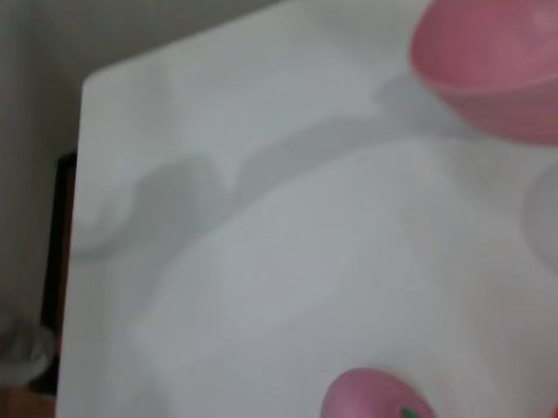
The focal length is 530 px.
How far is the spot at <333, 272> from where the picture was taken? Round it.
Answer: The spot at <333, 272> sits about 0.39 m away.
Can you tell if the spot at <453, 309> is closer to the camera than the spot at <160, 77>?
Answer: Yes
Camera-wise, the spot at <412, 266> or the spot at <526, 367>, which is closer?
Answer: The spot at <526, 367>, it seems.
